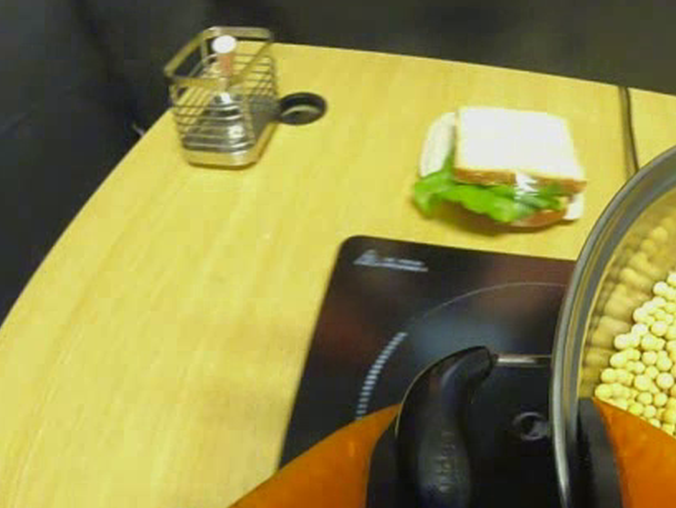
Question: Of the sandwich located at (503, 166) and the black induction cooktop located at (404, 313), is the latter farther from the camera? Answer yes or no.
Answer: no

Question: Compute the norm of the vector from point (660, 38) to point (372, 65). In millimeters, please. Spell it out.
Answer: three hundred fifty-eight millimetres

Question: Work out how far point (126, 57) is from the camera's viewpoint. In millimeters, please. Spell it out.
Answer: six hundred sixty-seven millimetres

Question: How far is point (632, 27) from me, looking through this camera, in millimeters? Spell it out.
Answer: five hundred two millimetres

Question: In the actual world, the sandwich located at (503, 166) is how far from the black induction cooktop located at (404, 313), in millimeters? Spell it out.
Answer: one hundred sixty-nine millimetres

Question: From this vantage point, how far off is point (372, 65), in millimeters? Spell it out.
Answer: five hundred ninety-two millimetres

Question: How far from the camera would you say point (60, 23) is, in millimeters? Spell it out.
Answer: five hundred sixty-seven millimetres

